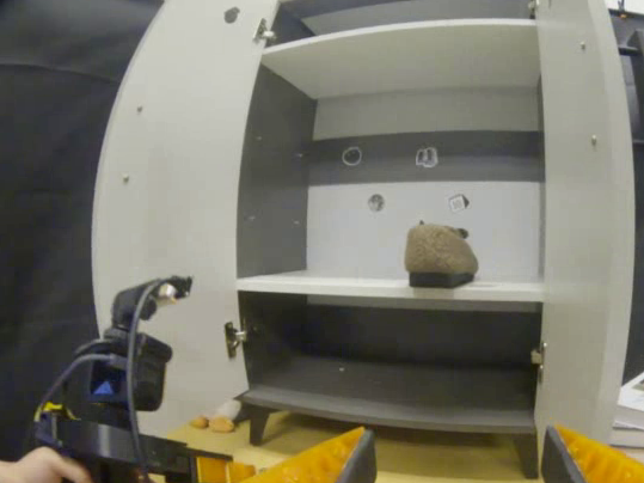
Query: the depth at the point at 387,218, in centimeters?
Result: 78.9
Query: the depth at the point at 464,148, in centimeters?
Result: 72.0
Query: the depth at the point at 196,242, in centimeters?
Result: 53.7
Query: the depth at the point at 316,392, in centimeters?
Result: 56.1
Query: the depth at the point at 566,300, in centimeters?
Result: 27.4
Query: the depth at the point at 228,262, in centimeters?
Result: 60.3
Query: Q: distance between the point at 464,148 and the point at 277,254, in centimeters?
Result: 43.7
